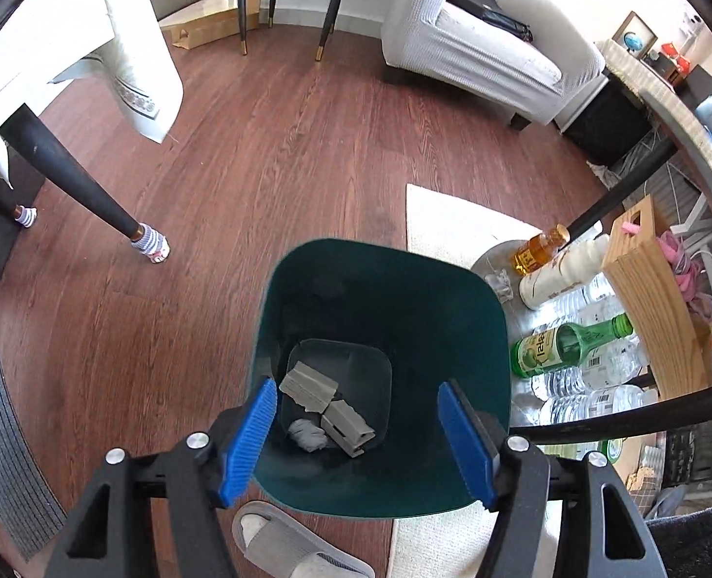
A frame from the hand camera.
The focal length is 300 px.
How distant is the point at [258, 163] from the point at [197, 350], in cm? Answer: 43.7 cm or so.
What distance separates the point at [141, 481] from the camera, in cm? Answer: Around 5.4 cm.
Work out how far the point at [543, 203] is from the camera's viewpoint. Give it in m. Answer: Looks like 0.834 m.
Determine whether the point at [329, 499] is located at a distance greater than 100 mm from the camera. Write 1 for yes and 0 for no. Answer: 1
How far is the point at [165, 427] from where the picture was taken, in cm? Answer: Depth: 38.8 cm.
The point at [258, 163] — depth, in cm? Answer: 63.0 cm or so.
